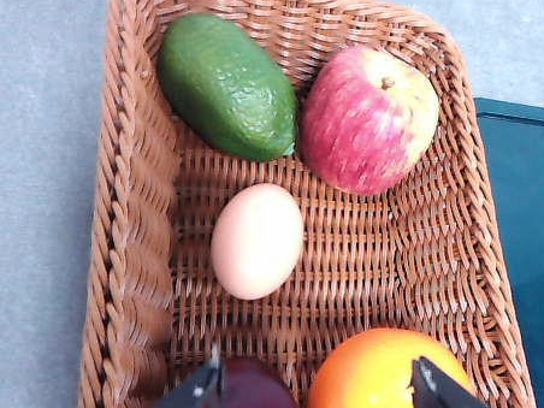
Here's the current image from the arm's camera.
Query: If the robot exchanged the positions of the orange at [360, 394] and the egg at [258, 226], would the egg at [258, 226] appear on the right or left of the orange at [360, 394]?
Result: right
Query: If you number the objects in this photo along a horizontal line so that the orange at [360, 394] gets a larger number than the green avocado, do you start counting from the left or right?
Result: left
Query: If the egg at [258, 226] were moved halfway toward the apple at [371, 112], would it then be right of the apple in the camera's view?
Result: no
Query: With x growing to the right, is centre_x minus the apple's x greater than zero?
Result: no
